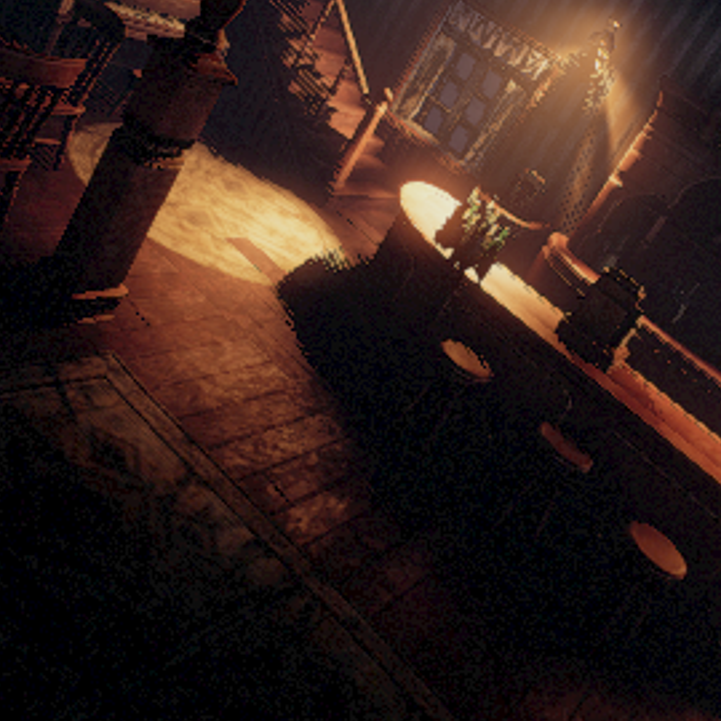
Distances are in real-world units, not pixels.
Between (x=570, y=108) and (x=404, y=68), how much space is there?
2.01 m

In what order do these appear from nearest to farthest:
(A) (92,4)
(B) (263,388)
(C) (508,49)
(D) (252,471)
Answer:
1. (D) (252,471)
2. (B) (263,388)
3. (A) (92,4)
4. (C) (508,49)

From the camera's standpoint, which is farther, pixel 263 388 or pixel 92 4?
pixel 92 4

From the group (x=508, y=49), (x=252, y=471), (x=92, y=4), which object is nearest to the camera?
(x=252, y=471)

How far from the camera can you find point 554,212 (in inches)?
338

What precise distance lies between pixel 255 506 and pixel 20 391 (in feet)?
4.11

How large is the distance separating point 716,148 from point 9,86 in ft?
18.5

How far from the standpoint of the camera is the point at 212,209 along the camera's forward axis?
7230mm

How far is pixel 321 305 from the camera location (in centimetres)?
678

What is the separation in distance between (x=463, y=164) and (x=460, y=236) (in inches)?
108

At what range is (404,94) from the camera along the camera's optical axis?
368 inches

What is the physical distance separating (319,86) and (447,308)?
3810 mm

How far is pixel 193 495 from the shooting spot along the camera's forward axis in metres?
4.45

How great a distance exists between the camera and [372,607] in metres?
4.48

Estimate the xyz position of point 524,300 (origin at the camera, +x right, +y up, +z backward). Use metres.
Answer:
(1.22, 0.45, -6.22)

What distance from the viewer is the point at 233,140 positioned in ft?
29.2

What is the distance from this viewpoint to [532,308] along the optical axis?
616cm

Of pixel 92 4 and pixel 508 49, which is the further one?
pixel 508 49

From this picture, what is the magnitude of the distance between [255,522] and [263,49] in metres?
5.82

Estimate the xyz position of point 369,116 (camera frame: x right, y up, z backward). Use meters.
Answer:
(0.10, 2.38, -8.11)

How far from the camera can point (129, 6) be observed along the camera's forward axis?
7549mm

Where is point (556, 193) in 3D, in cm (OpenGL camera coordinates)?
(204, 174, -854)

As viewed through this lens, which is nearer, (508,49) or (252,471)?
(252,471)
